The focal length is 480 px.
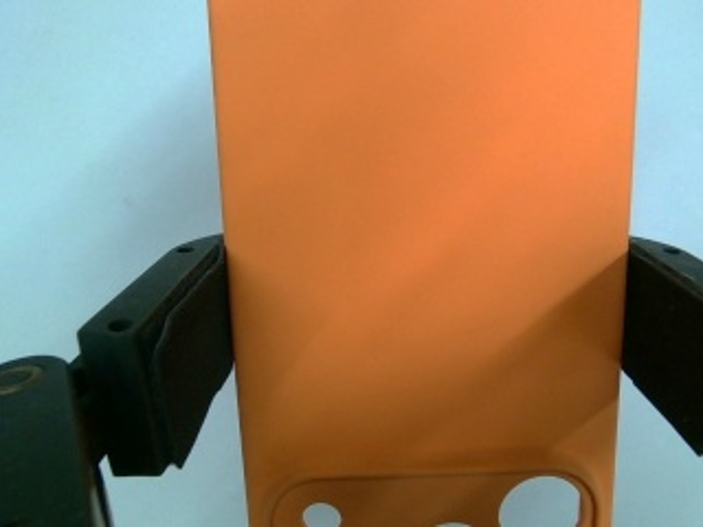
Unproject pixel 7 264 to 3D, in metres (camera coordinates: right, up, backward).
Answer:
(-0.120, 0.000, -0.178)

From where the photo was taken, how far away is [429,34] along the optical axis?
0.077m

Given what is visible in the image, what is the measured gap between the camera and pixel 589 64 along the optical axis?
76 millimetres

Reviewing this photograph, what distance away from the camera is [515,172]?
0.260 ft

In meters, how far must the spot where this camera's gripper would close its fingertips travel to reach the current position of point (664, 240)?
0.123

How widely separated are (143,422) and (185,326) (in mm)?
15

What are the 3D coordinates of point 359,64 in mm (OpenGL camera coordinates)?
(1, 33, -79)

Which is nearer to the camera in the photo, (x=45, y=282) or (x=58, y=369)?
(x=58, y=369)

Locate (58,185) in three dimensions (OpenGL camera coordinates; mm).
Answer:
(-105, 28, -180)

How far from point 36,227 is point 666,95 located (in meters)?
0.245

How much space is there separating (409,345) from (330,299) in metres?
0.016

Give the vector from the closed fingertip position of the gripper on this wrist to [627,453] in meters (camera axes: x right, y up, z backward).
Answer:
(0.084, -0.070, -0.060)

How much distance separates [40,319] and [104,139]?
68 mm

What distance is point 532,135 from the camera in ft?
0.256

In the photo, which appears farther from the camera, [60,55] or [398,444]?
[60,55]

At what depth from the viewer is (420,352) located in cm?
8.5

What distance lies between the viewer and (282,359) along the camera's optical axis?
87 mm

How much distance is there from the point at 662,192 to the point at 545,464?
5.62 inches

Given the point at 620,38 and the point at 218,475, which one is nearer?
the point at 620,38

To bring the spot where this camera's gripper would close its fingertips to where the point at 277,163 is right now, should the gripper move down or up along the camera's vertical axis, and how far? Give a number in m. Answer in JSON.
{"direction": "up", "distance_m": 0.019}

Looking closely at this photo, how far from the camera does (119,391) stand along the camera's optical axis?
0.068 metres

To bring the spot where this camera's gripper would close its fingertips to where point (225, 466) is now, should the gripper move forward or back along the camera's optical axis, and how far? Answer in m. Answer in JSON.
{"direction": "forward", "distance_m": 0.061}

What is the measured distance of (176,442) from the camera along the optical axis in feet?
0.242

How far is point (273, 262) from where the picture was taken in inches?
3.35

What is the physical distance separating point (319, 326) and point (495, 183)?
1.56 inches
